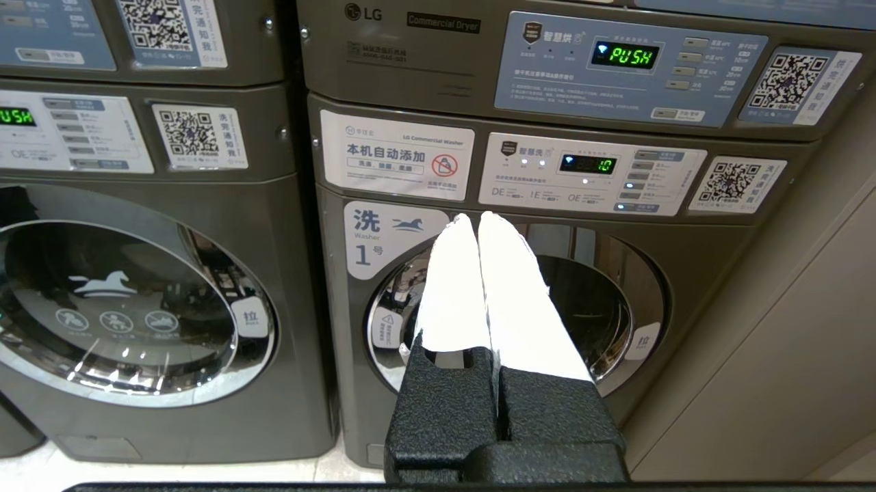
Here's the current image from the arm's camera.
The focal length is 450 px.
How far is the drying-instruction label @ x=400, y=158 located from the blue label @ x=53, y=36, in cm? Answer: 38.8
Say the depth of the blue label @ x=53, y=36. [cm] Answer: 47.0
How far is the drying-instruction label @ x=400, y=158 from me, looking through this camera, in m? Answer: 0.565
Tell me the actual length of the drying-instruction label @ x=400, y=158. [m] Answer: 0.187
